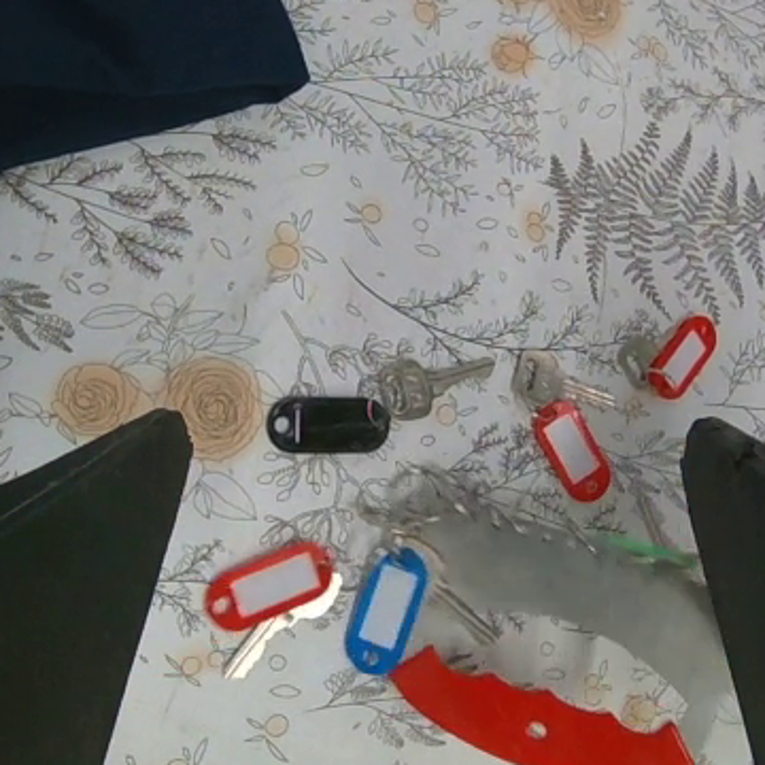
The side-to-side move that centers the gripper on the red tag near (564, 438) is 56 millimeters to the right.
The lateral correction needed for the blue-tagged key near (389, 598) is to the left.
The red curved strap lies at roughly 306 millimeters from the camera.
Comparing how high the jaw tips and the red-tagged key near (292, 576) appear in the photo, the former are higher.
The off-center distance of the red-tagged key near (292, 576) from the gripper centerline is 54 millimeters to the left.
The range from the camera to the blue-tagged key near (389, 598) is 324 millimeters.
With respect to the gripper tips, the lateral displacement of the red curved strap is 35 millimeters to the right.
